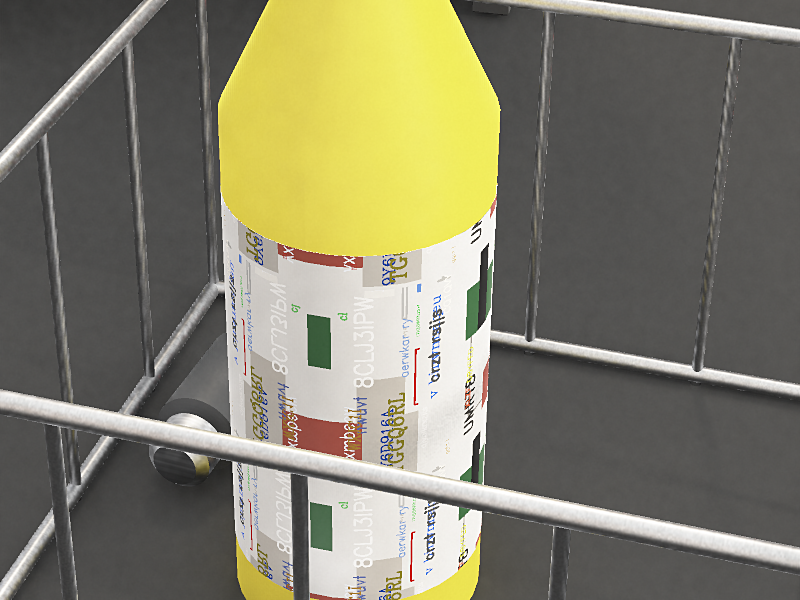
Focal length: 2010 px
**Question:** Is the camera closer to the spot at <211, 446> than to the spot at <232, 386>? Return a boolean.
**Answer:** true

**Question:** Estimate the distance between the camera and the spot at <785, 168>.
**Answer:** ~26.9 inches

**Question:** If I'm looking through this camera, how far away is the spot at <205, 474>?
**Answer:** ~20.8 inches

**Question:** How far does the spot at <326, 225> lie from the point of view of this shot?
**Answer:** ~16.6 inches

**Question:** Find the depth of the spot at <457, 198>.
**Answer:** ~16.8 inches

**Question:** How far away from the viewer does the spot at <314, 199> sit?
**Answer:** ~16.5 inches

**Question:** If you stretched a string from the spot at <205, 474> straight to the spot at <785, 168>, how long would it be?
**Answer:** ~10.1 inches

